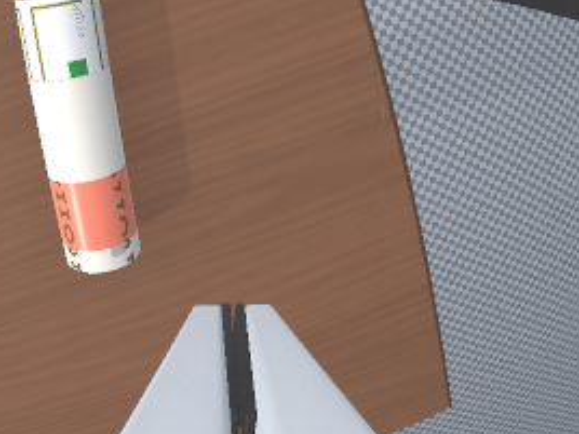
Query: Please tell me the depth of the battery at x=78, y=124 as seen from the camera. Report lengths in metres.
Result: About 0.130 m
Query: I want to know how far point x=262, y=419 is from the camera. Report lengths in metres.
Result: About 0.091 m
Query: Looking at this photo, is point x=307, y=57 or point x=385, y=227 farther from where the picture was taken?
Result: Point x=385, y=227
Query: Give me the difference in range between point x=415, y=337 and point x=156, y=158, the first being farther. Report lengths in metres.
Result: About 0.047 m
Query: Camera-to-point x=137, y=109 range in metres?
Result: About 0.150 m
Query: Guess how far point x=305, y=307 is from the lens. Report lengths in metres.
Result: About 0.187 m
